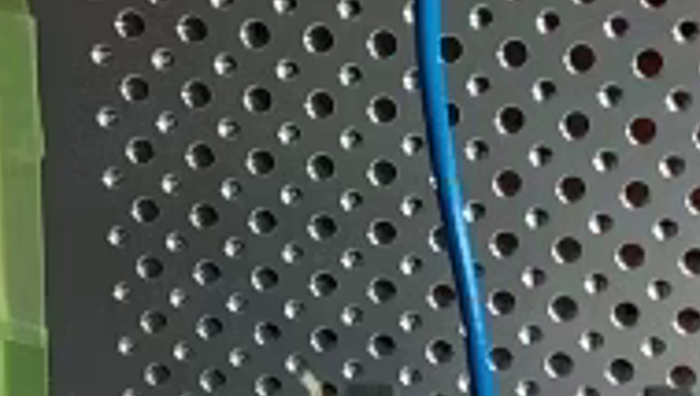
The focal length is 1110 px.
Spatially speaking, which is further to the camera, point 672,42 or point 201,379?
point 201,379

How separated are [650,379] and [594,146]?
0.263 feet

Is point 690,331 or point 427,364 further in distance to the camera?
point 427,364

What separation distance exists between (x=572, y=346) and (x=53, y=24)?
19.3cm

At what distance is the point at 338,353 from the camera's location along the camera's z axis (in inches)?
14.90

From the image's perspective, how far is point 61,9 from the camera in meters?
0.370

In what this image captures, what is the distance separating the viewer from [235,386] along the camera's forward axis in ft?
1.290

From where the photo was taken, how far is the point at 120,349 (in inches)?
15.82

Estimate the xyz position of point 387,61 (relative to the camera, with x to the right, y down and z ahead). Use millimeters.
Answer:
(12, -41, 345)

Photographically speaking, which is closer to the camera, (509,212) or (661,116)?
(661,116)

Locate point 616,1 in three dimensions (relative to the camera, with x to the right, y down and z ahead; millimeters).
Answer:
(77, -57, 321)

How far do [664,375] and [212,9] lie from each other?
0.599 feet

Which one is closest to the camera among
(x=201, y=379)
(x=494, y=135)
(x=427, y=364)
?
(x=494, y=135)

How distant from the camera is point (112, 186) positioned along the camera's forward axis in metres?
0.384

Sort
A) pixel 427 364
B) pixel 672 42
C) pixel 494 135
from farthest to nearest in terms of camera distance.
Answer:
pixel 427 364
pixel 494 135
pixel 672 42

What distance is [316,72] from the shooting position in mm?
353

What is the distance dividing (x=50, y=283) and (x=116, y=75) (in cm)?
8.0

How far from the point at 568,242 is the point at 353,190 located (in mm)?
71

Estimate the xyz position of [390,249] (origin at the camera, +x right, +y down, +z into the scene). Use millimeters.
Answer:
(13, 17, 362)

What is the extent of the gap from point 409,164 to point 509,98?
3.8 cm

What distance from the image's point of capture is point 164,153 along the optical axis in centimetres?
37.5

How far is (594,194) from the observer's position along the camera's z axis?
0.339 m

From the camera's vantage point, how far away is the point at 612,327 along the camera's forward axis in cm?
34.9
